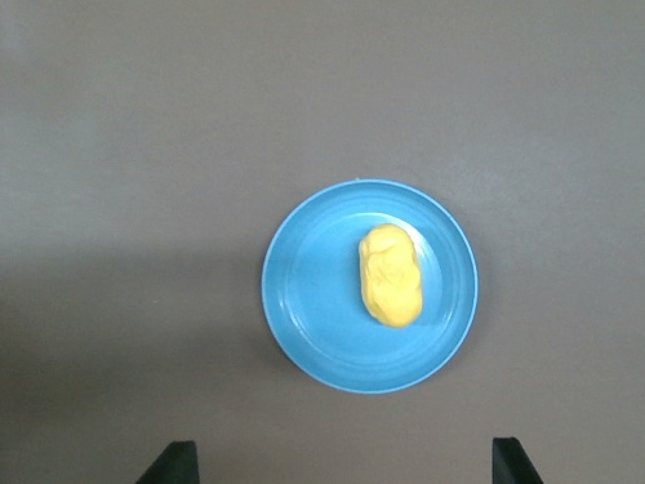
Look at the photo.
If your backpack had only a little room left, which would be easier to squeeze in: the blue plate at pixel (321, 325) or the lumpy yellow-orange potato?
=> the lumpy yellow-orange potato
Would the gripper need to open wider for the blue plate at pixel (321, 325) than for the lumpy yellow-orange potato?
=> yes
